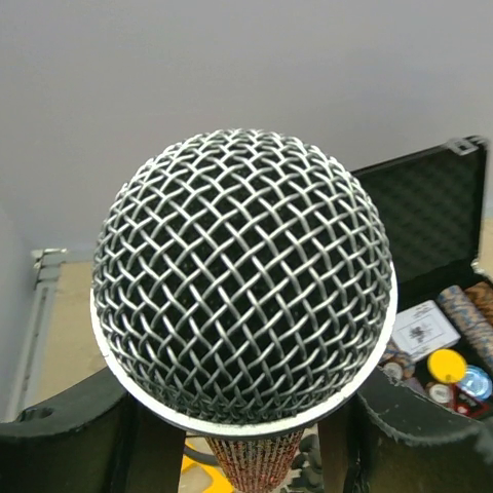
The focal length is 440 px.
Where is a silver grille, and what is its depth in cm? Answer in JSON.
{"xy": [242, 269], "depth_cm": 6.7}
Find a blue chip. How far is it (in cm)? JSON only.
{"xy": [475, 384], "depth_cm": 59.2}
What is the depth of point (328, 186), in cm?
7.5
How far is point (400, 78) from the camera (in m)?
0.61
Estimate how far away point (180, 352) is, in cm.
6.9
